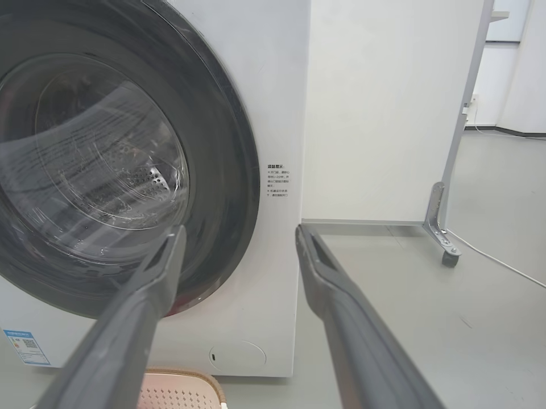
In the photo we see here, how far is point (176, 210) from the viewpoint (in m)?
0.45

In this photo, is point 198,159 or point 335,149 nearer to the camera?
point 198,159

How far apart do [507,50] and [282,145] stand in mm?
3725

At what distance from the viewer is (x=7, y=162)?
401mm

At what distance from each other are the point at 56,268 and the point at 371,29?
0.96m

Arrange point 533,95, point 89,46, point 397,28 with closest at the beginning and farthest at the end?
point 89,46 < point 397,28 < point 533,95

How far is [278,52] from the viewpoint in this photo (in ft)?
1.15

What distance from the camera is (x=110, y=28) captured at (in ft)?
1.03

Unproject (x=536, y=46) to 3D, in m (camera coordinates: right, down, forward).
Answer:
(2.490, -1.499, 2.834)

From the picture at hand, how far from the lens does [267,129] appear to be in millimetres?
384

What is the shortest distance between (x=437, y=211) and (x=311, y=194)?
0.47 m

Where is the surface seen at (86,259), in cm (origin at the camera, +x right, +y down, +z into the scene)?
(-31.5, 9.3, 44.6)

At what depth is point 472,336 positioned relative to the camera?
687 mm

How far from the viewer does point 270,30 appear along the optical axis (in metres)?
0.34

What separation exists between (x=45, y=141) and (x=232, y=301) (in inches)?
15.86

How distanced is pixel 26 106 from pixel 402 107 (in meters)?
0.95

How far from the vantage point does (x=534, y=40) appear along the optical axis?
2831mm

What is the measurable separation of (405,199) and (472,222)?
0.42 metres

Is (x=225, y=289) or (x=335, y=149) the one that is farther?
(x=335, y=149)

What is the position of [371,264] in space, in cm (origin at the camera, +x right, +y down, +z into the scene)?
(33.3, 20.4, 97.4)

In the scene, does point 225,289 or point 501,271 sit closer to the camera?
point 225,289

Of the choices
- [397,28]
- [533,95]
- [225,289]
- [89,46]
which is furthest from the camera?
[533,95]

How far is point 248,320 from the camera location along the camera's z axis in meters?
0.51
